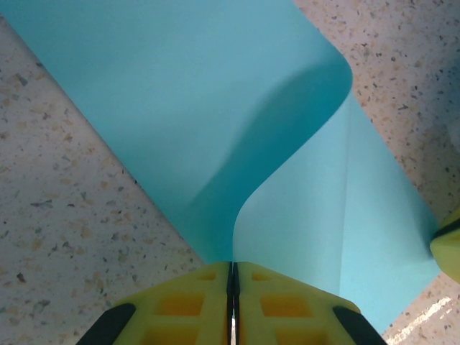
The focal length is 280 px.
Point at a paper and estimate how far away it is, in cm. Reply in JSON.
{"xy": [223, 102], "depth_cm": 11.1}
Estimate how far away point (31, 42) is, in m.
0.10
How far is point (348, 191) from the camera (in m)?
0.12
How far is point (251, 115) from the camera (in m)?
0.11
